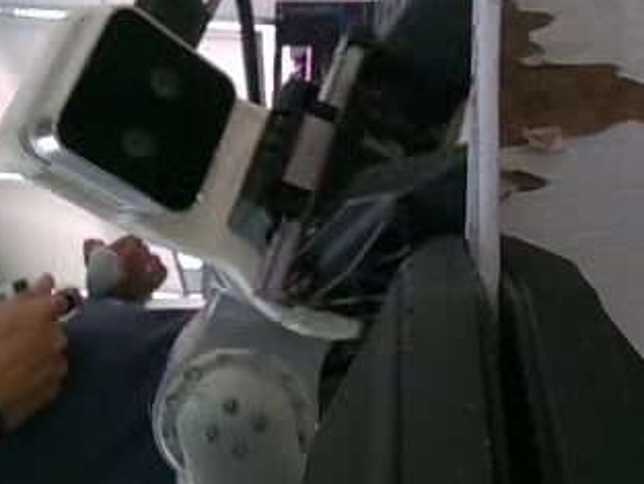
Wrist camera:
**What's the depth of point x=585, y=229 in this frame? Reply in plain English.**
Point x=585, y=229 appears at a camera distance of 11.3 centimetres.

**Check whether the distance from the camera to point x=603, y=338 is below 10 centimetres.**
yes

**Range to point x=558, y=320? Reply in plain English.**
The camera sees point x=558, y=320 at a depth of 7.2 centimetres.

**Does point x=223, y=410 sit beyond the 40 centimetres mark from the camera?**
no

